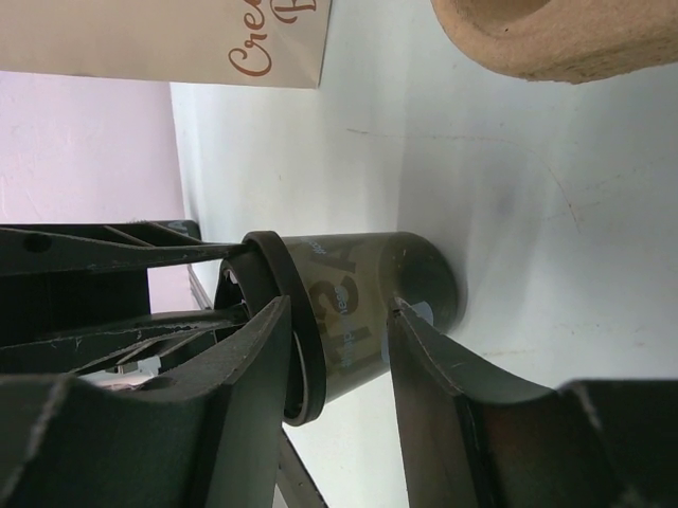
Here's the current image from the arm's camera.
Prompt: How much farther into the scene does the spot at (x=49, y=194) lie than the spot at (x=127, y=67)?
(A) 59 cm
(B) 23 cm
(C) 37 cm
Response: (A)

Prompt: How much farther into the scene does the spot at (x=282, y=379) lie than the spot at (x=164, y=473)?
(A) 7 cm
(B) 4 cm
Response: (A)

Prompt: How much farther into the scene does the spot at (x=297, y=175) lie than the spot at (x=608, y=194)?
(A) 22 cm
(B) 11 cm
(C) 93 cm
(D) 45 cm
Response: (A)

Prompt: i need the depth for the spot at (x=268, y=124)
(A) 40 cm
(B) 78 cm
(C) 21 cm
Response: (A)

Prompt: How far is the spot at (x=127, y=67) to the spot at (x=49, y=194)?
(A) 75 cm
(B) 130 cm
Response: (A)

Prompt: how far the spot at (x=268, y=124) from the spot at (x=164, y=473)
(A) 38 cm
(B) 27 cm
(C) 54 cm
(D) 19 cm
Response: (A)

